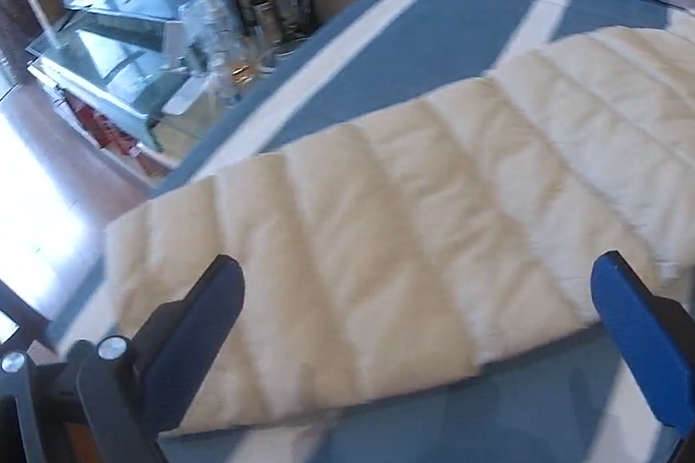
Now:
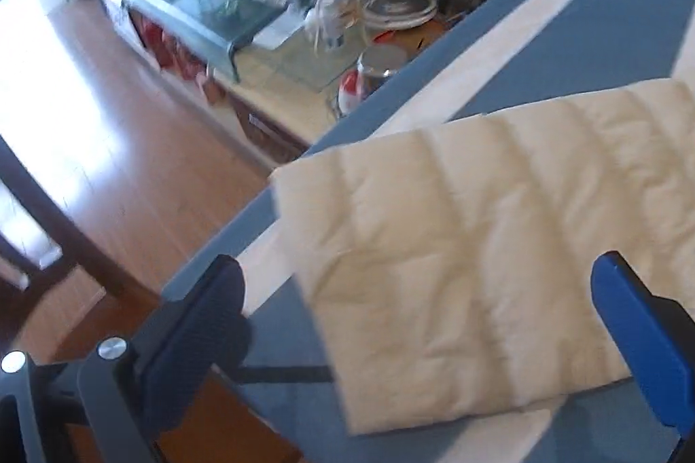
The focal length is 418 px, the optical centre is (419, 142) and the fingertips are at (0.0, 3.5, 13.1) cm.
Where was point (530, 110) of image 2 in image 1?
[310, 140]
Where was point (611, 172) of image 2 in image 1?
[378, 188]
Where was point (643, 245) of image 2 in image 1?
[405, 259]
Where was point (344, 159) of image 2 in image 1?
[151, 209]
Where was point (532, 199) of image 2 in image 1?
[285, 226]
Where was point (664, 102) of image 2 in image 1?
[458, 104]
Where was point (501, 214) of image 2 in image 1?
[257, 243]
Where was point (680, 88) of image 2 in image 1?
[484, 85]
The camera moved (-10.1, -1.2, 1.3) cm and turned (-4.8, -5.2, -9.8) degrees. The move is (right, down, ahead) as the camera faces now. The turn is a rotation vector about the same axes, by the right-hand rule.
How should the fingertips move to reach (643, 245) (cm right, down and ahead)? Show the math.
Same point in image 1: (405, 259)
Lens distortion: too large to triangulate
Estimated depth: about 17.0 cm
Right of the camera: about 10.4 cm
Down from the camera: about 4.8 cm
Offset = (right, down, depth) - fingertips = (10.4, 4.8, 17.0) - (0.0, 3.5, 13.1) = (10.4, 1.3, 3.9) cm
Between the fingers? no
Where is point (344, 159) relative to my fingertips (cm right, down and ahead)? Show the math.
Same point in image 1: (151, 209)
Lens distortion: too large to triangulate
Estimated depth: about 20.2 cm
Right of the camera = (x - centre x) * depth / focal length = (344 - 419) * 20.2 / 418 = -3.6 cm
Down from the camera = (y - centre y) * depth / focal length = (159 - 142) * 20.2 / 418 = 0.8 cm
Offset = (right, down, depth) - fingertips = (-3.6, 0.8, 20.2) - (0.0, 3.5, 13.1) = (-3.6, -2.7, 7.1) cm
Between the fingers? no
